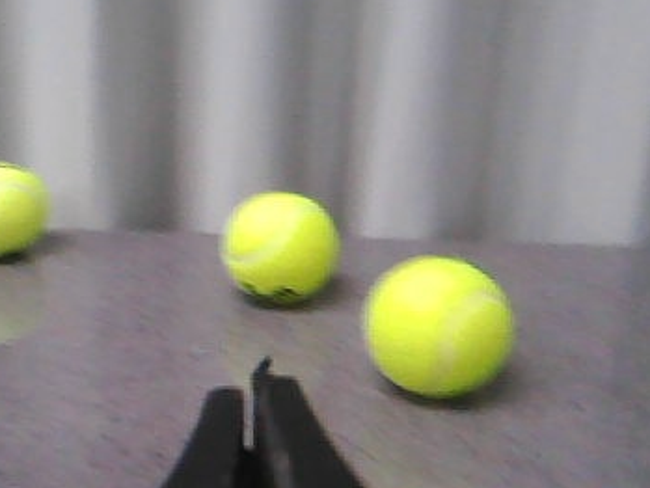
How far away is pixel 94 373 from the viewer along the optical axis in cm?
46.0

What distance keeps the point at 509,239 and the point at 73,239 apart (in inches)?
12.78

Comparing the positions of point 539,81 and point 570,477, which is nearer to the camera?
point 570,477

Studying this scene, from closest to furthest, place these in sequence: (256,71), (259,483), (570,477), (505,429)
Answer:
1. (259,483)
2. (570,477)
3. (505,429)
4. (256,71)

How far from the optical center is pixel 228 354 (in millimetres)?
486

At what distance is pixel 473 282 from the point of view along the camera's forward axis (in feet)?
1.436

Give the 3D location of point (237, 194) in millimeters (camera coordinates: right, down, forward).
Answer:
(-65, -37, 683)

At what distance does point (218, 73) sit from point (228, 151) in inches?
2.28

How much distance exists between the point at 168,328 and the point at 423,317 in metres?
0.161

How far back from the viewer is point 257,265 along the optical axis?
52.6 centimetres

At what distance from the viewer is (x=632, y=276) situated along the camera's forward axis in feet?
2.082

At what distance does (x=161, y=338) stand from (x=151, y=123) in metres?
0.234

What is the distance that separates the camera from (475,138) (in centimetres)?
68.4

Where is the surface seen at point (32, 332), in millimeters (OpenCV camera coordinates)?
(-163, 50, 502)

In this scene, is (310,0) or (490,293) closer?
(490,293)

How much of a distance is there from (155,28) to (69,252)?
6.93 inches

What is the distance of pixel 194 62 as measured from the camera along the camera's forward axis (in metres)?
0.667

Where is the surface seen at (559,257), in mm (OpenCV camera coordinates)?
(162, 9, 660)

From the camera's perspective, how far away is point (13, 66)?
0.660 meters

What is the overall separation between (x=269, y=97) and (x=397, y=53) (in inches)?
3.79

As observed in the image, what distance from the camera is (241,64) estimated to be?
650mm

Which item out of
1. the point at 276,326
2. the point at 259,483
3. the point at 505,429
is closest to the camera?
the point at 259,483
